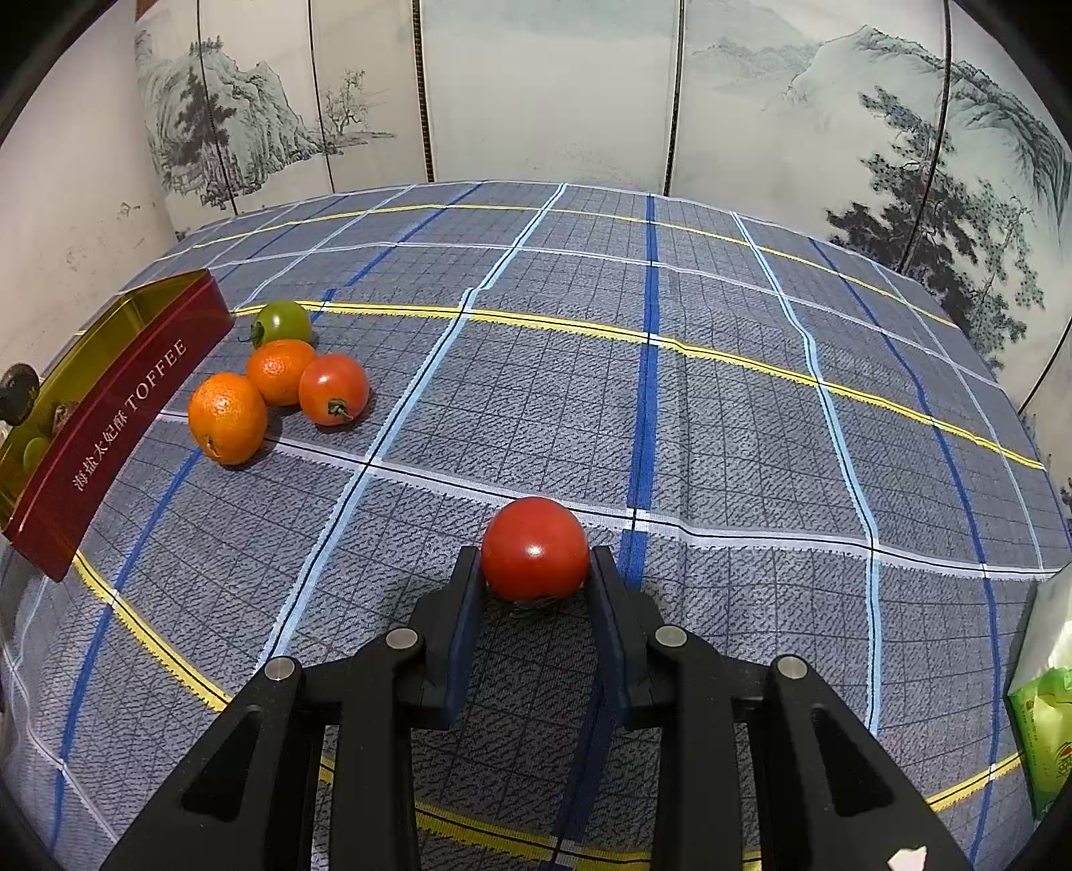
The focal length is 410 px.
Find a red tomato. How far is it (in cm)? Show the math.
Location: (534, 549)
Opposite edges: (480, 554), (587, 542)
Apparent size = √((587 − 480)² + (554 − 542)²) = 108 px
Physical size ≈ 2.9 cm
Distance from the camera = focal length × physical size ÷ apparent size = 410 × 2.9 ÷ 108 = 11.0 cm
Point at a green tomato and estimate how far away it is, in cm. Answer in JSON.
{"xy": [281, 319], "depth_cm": 18.1}
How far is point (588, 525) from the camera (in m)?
0.14
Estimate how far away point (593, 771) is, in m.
0.09
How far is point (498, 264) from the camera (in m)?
0.27
